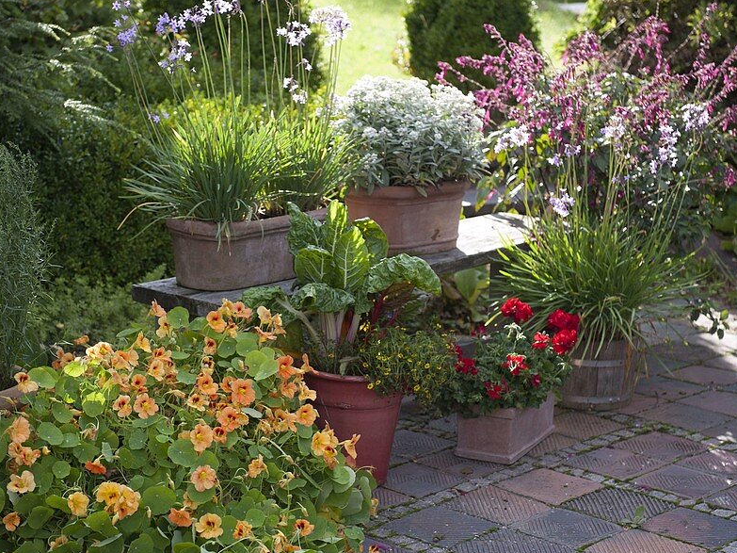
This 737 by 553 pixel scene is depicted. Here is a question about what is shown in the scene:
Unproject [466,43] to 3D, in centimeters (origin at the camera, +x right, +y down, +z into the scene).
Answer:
(66, -156, 733)

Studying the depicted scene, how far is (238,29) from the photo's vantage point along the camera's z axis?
6928 mm

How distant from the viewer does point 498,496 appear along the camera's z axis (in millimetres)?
3892

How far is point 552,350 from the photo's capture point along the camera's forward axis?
4153 millimetres

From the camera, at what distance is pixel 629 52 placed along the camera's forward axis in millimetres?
7032

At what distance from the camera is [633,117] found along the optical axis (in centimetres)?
491

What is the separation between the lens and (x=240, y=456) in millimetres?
3199

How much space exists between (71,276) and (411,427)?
6.19ft

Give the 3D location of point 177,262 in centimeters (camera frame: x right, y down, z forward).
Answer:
(-74, -5, 419)

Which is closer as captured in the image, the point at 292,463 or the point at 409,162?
the point at 292,463

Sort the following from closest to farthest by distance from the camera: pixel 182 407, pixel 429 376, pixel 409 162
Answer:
pixel 182 407, pixel 429 376, pixel 409 162

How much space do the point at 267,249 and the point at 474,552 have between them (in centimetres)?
139

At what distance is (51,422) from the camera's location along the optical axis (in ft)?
9.89

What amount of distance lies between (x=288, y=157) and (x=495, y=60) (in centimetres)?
128

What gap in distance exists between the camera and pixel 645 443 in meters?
4.44

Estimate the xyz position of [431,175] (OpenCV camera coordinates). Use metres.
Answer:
(0.26, -0.42, 4.56)

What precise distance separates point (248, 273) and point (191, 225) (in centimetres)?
30

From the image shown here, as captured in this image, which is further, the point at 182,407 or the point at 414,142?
the point at 414,142

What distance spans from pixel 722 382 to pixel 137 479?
321cm

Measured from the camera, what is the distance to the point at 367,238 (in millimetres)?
4101

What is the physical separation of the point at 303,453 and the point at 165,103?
248 cm

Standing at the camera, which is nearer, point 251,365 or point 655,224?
point 251,365

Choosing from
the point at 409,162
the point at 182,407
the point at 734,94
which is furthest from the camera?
the point at 734,94
